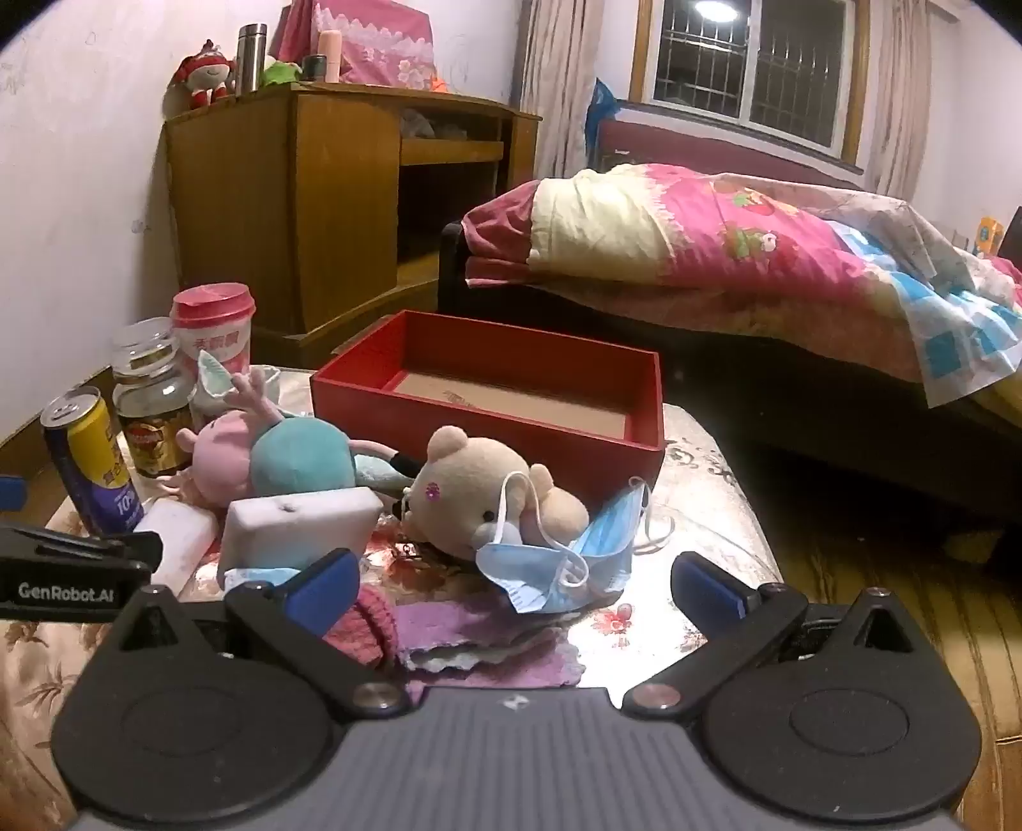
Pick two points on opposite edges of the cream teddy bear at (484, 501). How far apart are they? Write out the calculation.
Physical size ≈ 9.5 cm
Edges: (417, 475), (575, 538)
Apparent size = √((575 - 417)² + (538 - 475)²) = 170 px
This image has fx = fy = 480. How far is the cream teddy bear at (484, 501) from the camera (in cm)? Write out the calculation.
Distance from the camera = focal length × physical size / apparent size = 480 × 9.5 / 170 = 26.8 cm
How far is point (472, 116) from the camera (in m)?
1.234
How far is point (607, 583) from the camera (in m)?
0.287
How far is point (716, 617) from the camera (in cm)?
9.8
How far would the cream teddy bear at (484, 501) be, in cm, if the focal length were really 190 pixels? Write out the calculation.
Distance from the camera = focal length × physical size / apparent size = 190 × 9.5 / 170 = 10.6 cm
